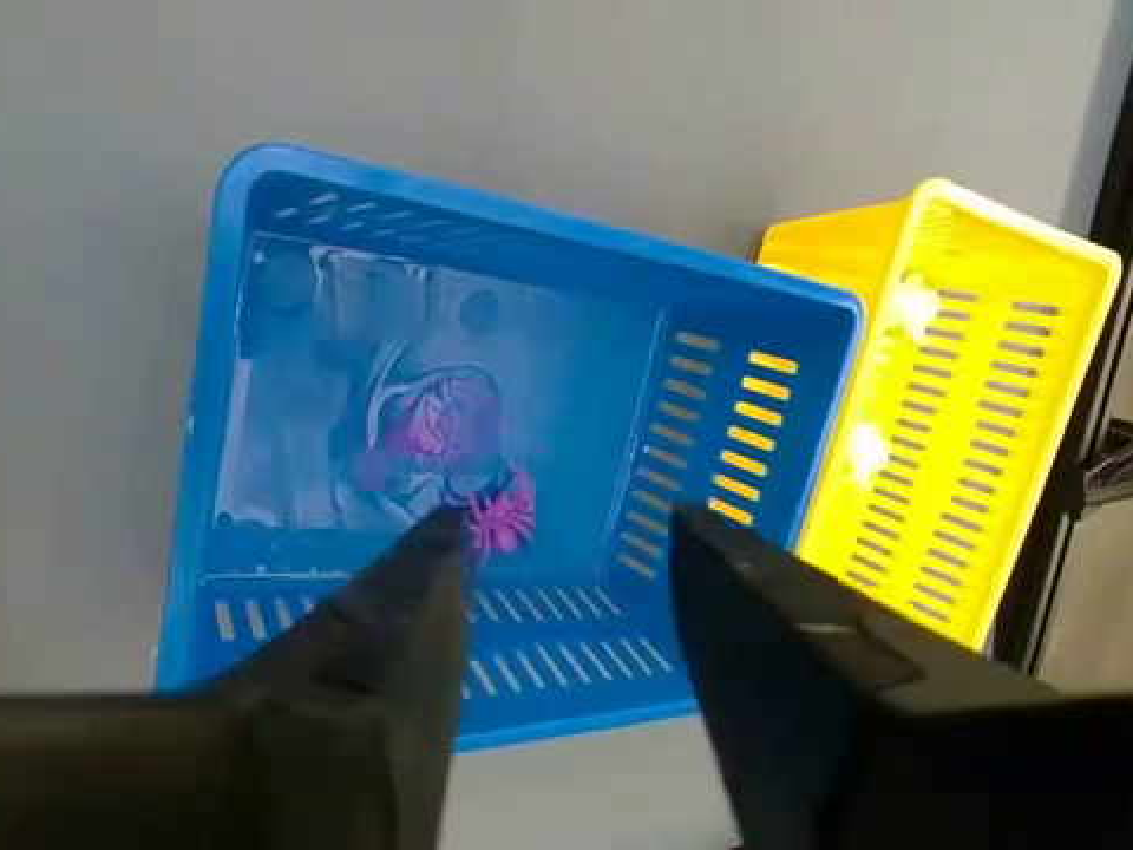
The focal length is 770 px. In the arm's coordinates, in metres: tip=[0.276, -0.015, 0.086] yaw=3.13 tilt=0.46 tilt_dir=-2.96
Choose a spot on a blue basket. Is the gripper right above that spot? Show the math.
Blue basket: pixel (449, 426)
Spot straight below the gripper: (370, 401)
Offset right in the image ~ 0.022 m
Offset up in the image ~ -0.010 m
Image right, in the arm's axes = (cos(yaw), sin(yaw)) = (cos(3.13), sin(3.13)) = (-1.000, 0.012)
Image up, in the arm's axes = (-sin(yaw), cos(yaw)) = (-0.012, -1.000)
Move = offset right * image right + offset up * image up = 0.022 * (-1.000, 0.012) + (-0.010) * (-0.012, -1.000) = (-0.022, 0.010) m
Target = tip + move = (0.276, -0.015) + (-0.022, 0.010) = (0.254, -0.005) m
Distance to move = sqrt((-0.022)**2 + 0.010**2) = 0.024 m
Lined up (within 0.02 m)? 0.024 >= 0.02, so no
